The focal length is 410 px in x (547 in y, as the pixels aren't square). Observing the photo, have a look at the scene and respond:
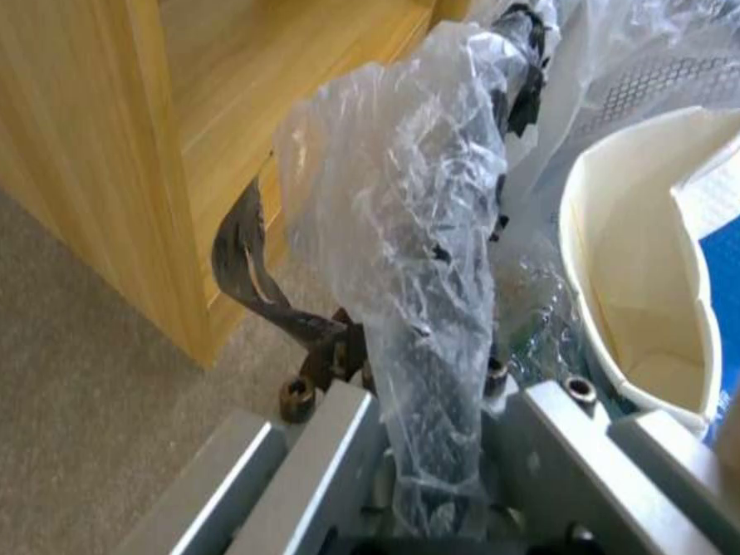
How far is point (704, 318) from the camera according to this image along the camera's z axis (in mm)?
166

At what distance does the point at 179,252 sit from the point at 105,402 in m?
0.200

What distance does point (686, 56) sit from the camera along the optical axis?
6.43 inches

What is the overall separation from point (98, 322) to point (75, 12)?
316 mm

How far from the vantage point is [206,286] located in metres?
0.386

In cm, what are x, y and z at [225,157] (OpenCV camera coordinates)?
(-16.6, -10.3, 46.3)

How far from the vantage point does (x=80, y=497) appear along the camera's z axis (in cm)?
37.6

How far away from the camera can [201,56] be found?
1.716 feet

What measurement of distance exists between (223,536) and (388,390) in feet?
0.134

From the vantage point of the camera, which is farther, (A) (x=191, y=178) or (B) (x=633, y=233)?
(A) (x=191, y=178)

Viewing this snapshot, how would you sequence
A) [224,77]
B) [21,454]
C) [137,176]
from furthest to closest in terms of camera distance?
[224,77], [21,454], [137,176]

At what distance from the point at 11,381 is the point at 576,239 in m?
0.514

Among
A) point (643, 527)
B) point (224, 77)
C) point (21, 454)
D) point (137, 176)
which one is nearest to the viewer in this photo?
point (643, 527)

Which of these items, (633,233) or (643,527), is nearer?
(643,527)

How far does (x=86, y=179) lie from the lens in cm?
32.1

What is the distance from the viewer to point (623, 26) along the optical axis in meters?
0.151

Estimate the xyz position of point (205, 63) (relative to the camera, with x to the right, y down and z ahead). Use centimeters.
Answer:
(-21.3, -20.8, 52.0)

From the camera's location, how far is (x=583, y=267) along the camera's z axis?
19.8 centimetres

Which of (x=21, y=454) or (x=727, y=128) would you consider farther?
(x=21, y=454)

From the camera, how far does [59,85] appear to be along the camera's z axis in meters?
0.258

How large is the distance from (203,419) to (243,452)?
390 millimetres

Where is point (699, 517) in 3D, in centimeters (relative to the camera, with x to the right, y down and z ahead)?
(5.5, 3.0, 6.7)
